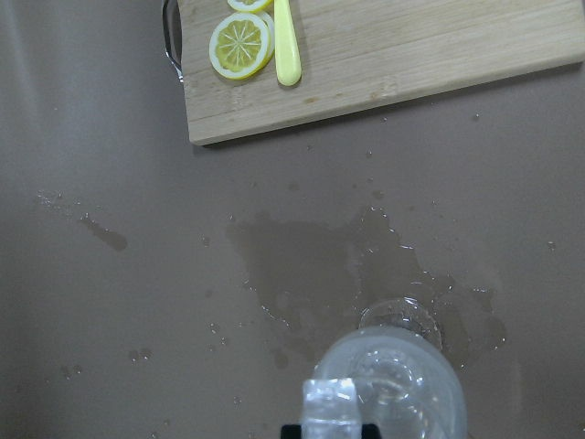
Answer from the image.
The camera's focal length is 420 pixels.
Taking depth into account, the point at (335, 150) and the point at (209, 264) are 6.3 inches apart.
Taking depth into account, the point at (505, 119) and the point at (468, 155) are 1.5 inches apart.
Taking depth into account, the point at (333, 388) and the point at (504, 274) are 9.2 inches apart.
